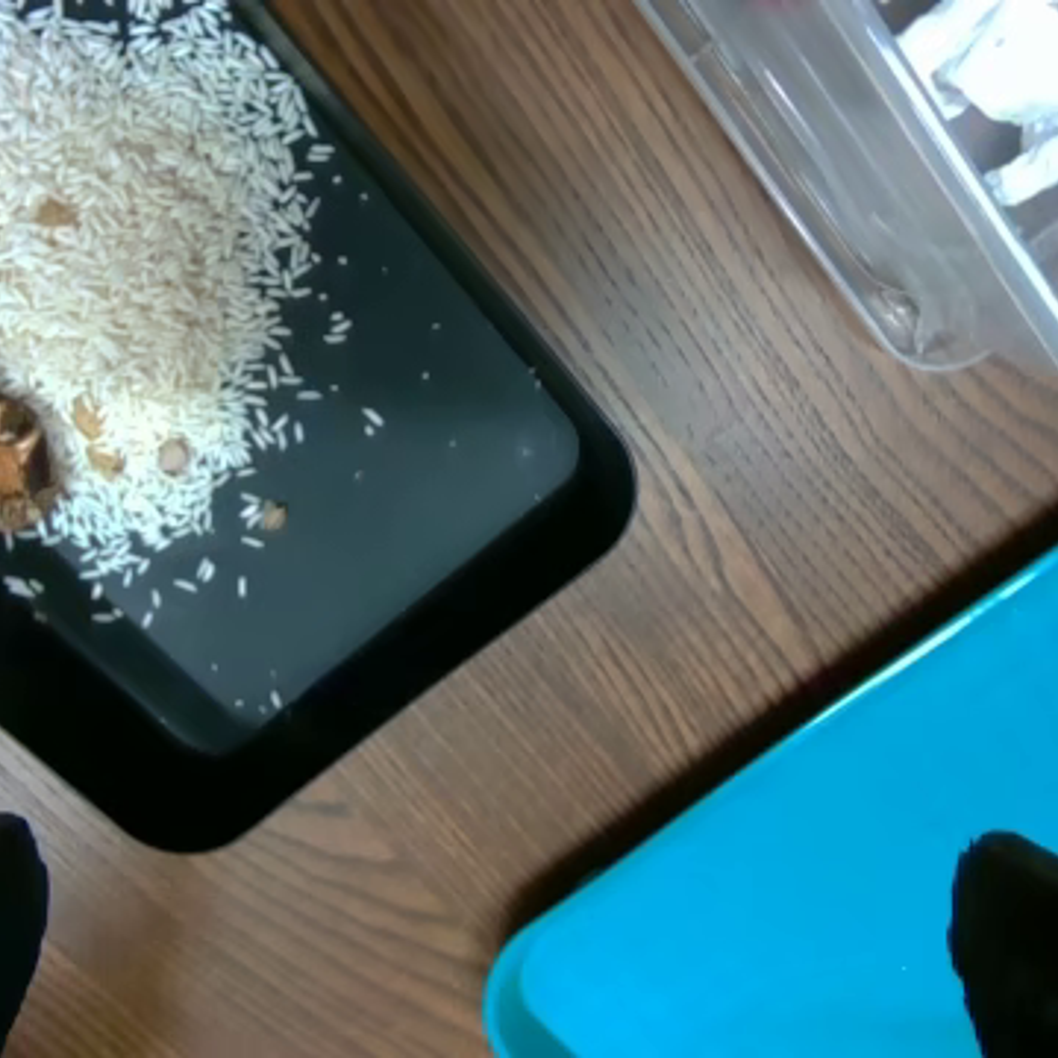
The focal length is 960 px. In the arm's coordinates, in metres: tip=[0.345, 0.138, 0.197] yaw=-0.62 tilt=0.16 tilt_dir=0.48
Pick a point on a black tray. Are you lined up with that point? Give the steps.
Black tray: at (456, 512)
Where the gripper would land: (454, 436)
Offset right in the picture ≈ 0.000 m
Offset up in the picture ≈ -0.024 m
Picture right, in the arm's axes = (cos(yaw), sin(yaw)) = (cos(-0.62), sin(-0.62)) = (0.814, -0.581)
Picture up, in the arm's axes = (-sin(yaw), cos(yaw)) = (0.581, 0.814)
Move = offset right × picture right + offset up × picture up = 0.000 × (0.814, -0.581) + (-0.024) × (0.581, 0.814) = (-0.014, -0.020) m
New position = tip + move = (0.345, 0.138) + (-0.014, -0.020) = (0.331, 0.118) m
Length of the move = √((-0.014)² + (-0.020)²) = 0.024 m
Lined up (within 0.02 m)? 0.024 ≥ 0.02, so no
